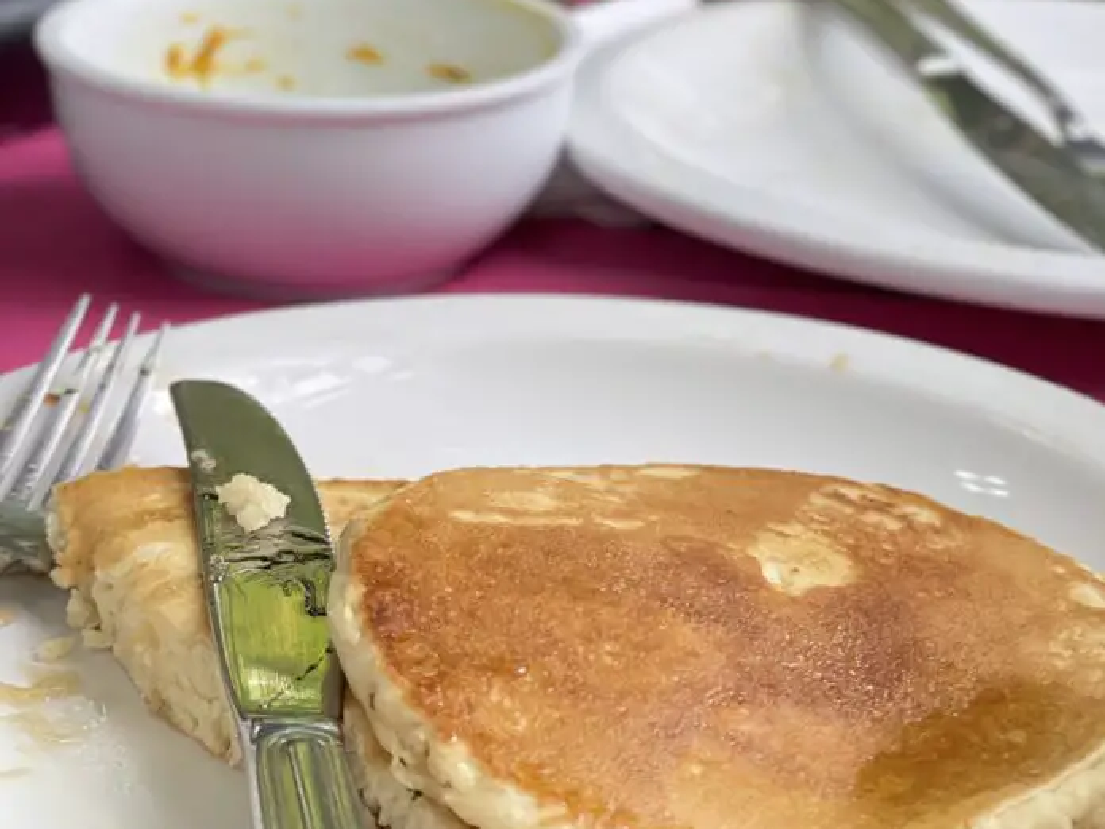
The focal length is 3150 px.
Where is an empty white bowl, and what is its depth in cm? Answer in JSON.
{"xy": [313, 118], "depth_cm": 70.0}
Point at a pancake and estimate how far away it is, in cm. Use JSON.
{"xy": [759, 688], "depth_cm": 53.6}
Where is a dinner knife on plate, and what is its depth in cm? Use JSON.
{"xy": [972, 104], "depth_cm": 82.3}
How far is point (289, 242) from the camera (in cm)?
71.3
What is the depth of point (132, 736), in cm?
55.6
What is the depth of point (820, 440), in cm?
64.2
